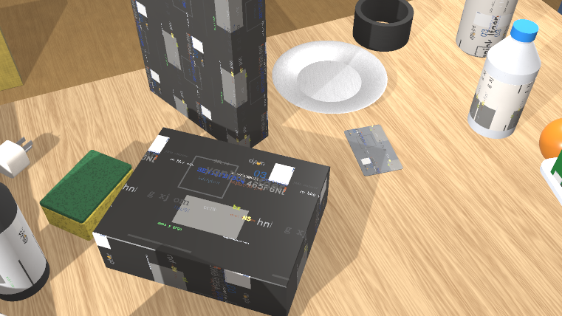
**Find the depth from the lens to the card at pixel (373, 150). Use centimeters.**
About 77.5 cm from the camera.

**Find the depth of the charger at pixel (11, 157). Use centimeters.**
About 72.4 cm from the camera.

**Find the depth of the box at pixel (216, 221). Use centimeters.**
About 61.4 cm from the camera.

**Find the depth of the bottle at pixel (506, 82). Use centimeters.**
About 72.2 cm from the camera.

